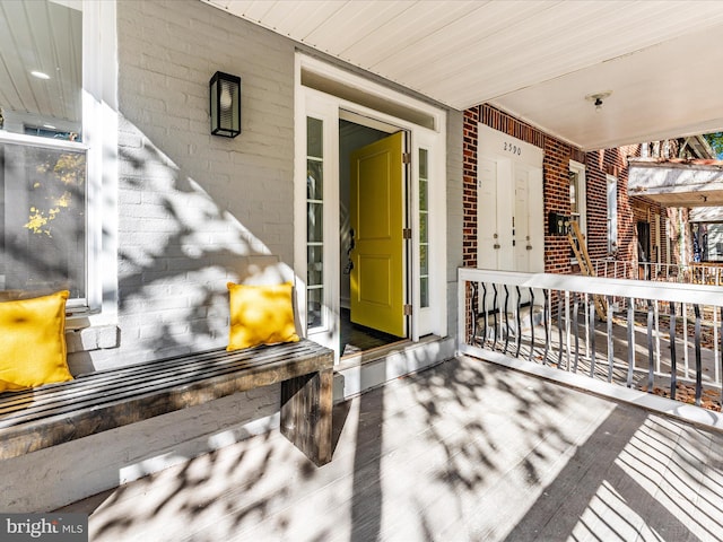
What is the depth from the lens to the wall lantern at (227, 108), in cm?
210.4
